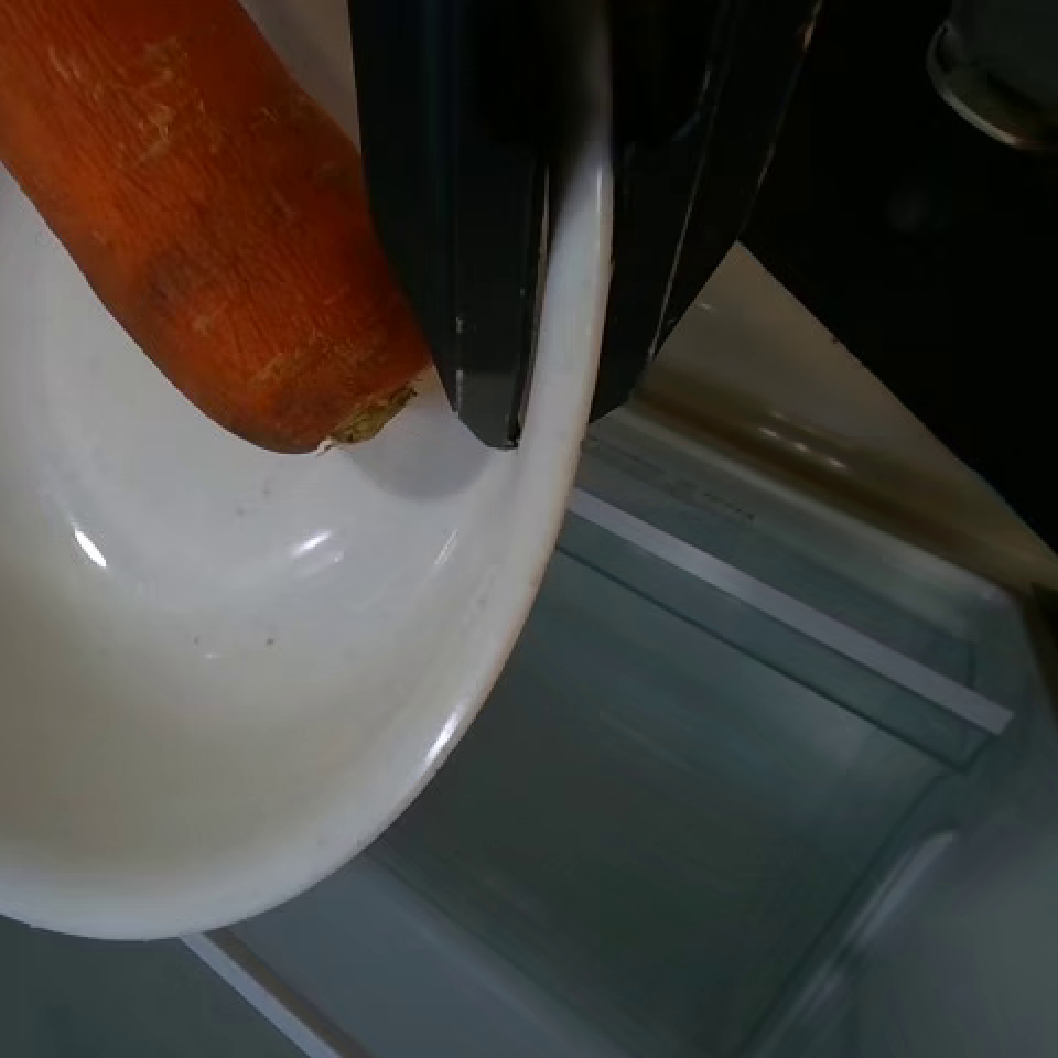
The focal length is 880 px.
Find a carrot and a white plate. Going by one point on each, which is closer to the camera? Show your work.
Carrot: pixel (197, 186), depth ≈ 10.0 cm
White plate: pixel (122, 662), depth ≈ 14.6 cm
Comparison: 10.0 < 14.6
Closer: carrot
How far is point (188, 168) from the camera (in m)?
0.100
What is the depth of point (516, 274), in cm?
7.0
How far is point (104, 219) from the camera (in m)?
0.104
